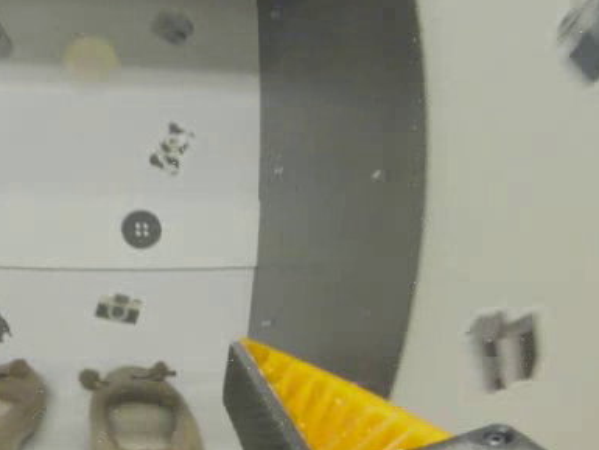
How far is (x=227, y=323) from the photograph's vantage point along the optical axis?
499 mm

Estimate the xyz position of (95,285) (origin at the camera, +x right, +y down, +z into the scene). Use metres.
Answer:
(-0.185, 0.069, 0.439)

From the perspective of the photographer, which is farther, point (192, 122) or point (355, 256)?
point (192, 122)

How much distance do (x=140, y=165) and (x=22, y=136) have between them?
0.378ft

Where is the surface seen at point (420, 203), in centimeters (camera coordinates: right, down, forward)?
(6.5, -1.0, 25.9)

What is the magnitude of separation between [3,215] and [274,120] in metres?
0.268

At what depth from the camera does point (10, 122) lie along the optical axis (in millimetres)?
386

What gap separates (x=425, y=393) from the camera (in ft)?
0.783

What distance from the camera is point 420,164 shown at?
258 millimetres

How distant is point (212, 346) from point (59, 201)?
22.7 centimetres

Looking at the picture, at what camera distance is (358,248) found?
1.041 ft

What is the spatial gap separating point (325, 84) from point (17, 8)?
0.994ft

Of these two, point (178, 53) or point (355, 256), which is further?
point (178, 53)

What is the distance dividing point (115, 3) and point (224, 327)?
386mm

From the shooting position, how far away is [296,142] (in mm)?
410

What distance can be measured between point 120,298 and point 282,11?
34.0cm

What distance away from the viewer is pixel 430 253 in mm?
251

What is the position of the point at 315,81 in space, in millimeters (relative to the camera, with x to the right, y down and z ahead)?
(16, -121, 369)

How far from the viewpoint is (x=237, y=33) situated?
0.472 meters

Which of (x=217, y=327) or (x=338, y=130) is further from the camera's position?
(x=217, y=327)

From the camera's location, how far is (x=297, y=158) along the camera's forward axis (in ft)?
1.337
